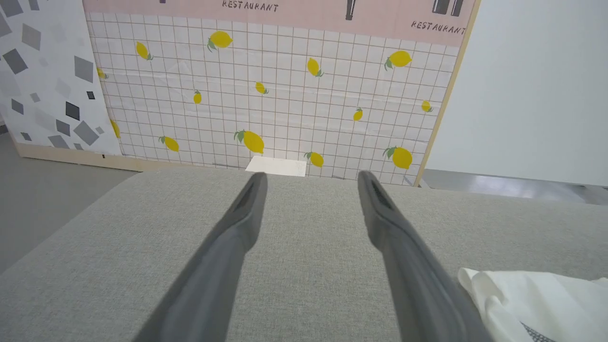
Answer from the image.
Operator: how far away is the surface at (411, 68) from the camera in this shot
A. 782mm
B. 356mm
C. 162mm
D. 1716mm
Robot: A.
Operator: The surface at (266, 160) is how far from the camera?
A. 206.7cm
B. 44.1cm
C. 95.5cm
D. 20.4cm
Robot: C.
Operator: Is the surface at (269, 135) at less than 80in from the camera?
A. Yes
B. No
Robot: A.
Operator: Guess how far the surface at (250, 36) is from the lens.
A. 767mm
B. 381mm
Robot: A.
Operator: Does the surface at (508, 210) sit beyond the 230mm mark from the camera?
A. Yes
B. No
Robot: A.
